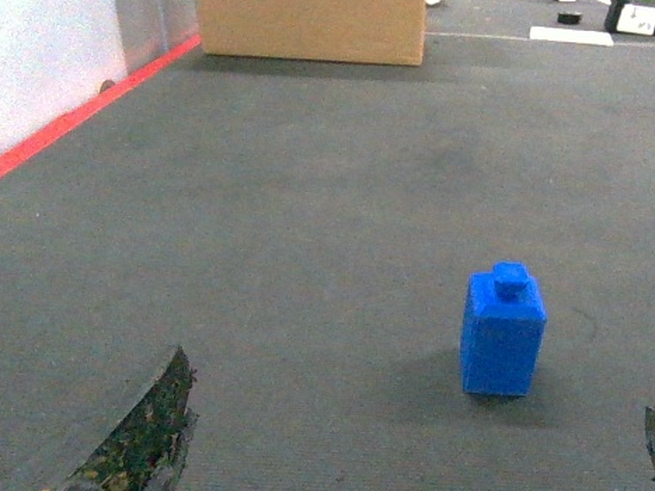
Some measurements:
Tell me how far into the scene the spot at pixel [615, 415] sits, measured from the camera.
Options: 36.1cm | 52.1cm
36.1cm
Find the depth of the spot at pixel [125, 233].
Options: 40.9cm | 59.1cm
59.1cm
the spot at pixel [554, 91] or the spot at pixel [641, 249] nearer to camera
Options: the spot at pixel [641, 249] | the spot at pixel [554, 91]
the spot at pixel [641, 249]
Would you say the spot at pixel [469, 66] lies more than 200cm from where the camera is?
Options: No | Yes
No
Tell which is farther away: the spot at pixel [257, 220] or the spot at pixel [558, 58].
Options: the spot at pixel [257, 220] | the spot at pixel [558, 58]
the spot at pixel [558, 58]
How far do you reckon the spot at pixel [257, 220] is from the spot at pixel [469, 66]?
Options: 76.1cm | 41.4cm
76.1cm
